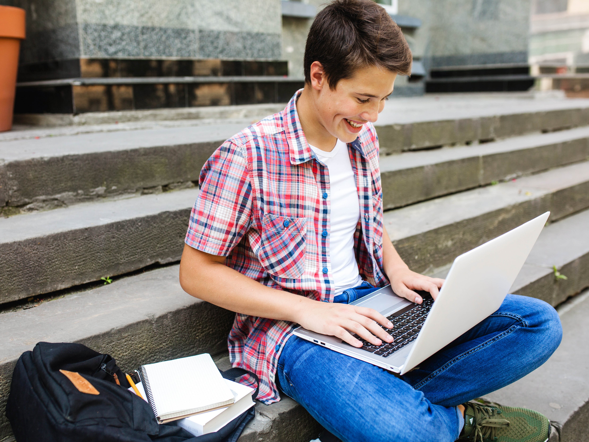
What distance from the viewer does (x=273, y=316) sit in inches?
60.2

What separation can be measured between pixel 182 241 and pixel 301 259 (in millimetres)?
762

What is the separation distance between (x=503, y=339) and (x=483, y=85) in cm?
726

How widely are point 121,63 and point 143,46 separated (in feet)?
1.05

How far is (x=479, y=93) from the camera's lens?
8114mm

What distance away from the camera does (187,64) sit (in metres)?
3.80

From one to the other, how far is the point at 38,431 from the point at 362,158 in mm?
1236

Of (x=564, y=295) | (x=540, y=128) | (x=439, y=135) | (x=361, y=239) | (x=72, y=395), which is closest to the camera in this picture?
(x=72, y=395)

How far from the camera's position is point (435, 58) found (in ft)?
29.3

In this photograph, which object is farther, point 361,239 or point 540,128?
point 540,128

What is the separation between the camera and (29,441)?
1.21 meters

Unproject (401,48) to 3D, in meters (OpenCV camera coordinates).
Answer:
(0.30, -0.48, 1.50)

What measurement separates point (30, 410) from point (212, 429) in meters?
0.44

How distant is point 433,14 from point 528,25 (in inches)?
59.1

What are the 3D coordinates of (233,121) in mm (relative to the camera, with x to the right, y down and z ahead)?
(-433, -707, 3788)

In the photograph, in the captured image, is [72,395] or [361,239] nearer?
[72,395]

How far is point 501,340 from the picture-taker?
5.35 feet

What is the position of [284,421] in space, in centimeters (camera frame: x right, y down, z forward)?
(-3, 59, 158)

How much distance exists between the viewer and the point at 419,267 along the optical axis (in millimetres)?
2744

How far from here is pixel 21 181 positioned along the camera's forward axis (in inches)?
82.1

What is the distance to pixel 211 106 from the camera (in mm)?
3875

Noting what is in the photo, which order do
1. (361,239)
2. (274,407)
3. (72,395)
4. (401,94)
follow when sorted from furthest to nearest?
(401,94), (361,239), (274,407), (72,395)

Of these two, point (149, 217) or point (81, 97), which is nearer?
point (149, 217)
